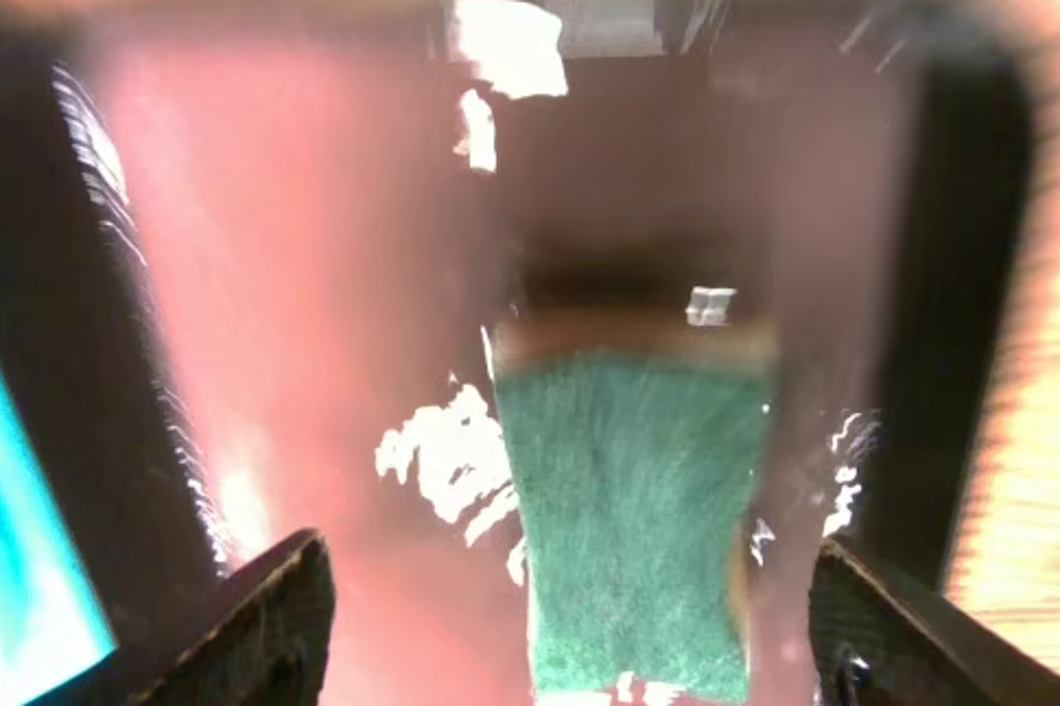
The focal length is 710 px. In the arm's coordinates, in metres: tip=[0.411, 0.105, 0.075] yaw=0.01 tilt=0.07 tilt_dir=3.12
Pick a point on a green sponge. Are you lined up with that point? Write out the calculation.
Green sponge: at (630, 429)
Going straight down, the gripper lands at: (592, 321)
Offset right in the picture ≈ 0.009 m
Offset up in the picture ≈ -0.016 m
Picture right, in the arm's axes = (cos(yaw), sin(yaw)) = (cos(0.01), sin(0.01)) = (1.000, 0.010)
Picture up, in the arm's axes = (-sin(yaw), cos(yaw)) = (-0.010, 1.000)
Move = offset right × picture right + offset up × picture up = 0.009 × (1.000, 0.010) + (-0.016) × (-0.010, 1.000) = (0.009, -0.016) m
Target = tip + move = (0.411, 0.105) + (0.009, -0.016) = (0.420, 0.089) m
Length of the move = √(0.009² + (-0.016)²) = 0.018 m
Lined up (within 0.02 m)? 0.018 < 0.02, so yes
